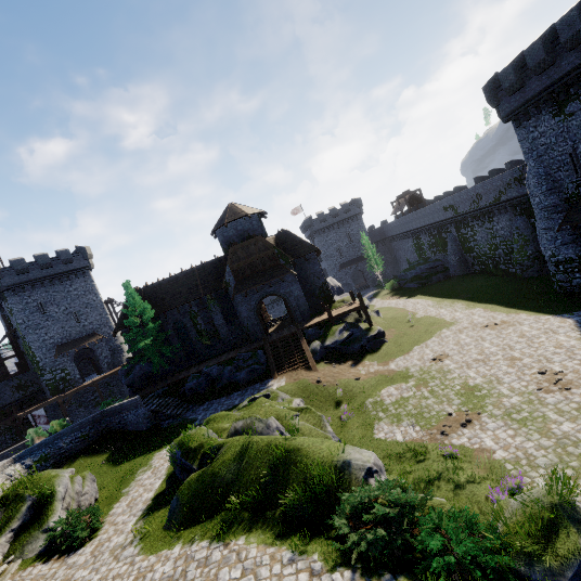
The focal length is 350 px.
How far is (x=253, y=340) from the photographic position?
32.4 metres

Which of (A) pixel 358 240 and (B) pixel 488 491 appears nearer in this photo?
(B) pixel 488 491

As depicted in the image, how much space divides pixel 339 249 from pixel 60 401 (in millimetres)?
50092

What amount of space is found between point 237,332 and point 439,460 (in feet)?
80.1

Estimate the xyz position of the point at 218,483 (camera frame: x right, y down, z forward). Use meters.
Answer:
(-2.45, 6.58, 11.84)

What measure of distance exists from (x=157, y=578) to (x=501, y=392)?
1574cm

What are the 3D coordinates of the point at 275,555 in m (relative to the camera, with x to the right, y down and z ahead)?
(-0.37, 6.65, 8.75)

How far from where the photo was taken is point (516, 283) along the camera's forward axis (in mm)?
32847

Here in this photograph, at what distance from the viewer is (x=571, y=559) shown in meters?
6.51

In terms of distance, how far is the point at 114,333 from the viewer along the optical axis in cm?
3419

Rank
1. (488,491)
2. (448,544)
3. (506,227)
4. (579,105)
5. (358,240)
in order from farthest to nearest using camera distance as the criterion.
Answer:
(358,240) > (506,227) > (579,105) > (488,491) > (448,544)

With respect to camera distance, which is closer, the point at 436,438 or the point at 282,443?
the point at 282,443

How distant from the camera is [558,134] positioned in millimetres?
23351

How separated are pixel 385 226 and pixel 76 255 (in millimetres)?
52765

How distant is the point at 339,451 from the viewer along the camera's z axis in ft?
37.2

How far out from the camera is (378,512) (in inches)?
320

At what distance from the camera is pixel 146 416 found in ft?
84.9

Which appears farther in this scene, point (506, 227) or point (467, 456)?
point (506, 227)

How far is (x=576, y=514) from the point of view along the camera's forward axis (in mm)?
7284

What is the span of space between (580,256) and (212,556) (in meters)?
29.4

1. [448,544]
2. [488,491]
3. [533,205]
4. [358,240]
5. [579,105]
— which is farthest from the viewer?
[358,240]

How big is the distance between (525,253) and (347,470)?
105 ft

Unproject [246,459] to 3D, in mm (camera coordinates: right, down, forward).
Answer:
(-1531, 5870, 12119)
